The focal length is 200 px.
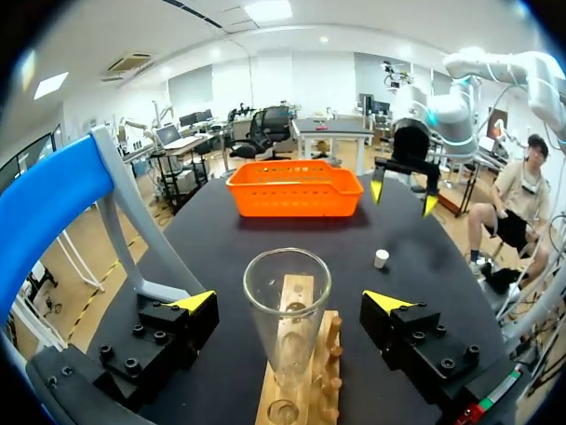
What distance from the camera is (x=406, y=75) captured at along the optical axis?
58.15 inches

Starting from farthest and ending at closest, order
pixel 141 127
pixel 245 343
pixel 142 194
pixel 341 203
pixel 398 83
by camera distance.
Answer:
pixel 142 194, pixel 141 127, pixel 398 83, pixel 341 203, pixel 245 343

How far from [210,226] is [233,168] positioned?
2789 mm

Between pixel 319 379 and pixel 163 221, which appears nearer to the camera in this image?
pixel 319 379

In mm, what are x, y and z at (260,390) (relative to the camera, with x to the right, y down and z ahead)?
(-27, 195, 151)

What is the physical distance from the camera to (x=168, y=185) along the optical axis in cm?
209.8

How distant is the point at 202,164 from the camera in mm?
2340

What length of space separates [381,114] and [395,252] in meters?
5.038

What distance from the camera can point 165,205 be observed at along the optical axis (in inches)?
90.36

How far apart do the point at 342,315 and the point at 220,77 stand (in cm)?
587.2

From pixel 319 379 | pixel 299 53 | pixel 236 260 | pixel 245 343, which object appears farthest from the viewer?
pixel 299 53

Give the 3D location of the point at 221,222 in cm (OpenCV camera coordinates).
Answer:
(-14.4, 2.2, 44.5)

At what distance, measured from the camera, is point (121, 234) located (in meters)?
0.208

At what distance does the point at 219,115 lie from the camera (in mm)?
4877

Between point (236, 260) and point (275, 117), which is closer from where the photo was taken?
point (236, 260)

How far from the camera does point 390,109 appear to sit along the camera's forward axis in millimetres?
4096

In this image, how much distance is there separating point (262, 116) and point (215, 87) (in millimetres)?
3265

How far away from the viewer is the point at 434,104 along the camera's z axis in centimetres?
31.4

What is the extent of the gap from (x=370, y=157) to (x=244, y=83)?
146.41 inches

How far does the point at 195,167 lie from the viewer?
238.7 cm

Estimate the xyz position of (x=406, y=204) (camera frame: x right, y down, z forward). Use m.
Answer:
(0.335, -0.025, 0.463)

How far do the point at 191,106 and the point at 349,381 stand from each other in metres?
6.361
